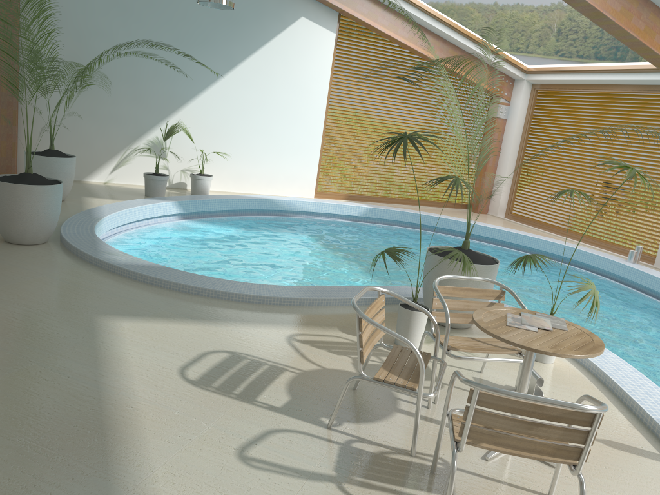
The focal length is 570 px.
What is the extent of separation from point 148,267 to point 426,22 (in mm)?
8165

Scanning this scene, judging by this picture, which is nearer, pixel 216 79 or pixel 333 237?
pixel 333 237

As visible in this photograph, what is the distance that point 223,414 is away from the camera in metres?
3.20

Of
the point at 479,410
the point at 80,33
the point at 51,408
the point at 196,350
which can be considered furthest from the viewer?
the point at 80,33

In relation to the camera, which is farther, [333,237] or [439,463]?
[333,237]

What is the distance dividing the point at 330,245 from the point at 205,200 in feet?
7.52

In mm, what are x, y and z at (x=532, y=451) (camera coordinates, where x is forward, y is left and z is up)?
(2441, -866, -871)

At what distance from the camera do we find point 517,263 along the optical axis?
183 inches

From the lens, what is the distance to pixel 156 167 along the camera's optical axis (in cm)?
950

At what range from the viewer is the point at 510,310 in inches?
135

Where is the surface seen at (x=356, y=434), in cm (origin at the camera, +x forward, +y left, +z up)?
(319, -15, -105)

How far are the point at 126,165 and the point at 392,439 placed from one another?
27.7 feet

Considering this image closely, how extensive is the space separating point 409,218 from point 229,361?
802cm

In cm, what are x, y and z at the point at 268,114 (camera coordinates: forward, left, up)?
(1098, 118, 256)

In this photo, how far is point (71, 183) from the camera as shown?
8.15 metres

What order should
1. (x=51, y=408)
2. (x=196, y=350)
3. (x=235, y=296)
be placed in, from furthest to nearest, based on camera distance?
(x=235, y=296) > (x=196, y=350) > (x=51, y=408)

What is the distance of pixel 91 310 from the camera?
4407 mm

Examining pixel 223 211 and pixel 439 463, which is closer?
pixel 439 463

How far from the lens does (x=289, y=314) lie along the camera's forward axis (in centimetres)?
492

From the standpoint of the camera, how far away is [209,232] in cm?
866

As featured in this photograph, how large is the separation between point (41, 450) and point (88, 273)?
280 cm

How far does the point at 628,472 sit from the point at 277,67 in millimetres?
9322

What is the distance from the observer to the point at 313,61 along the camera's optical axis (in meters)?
11.1
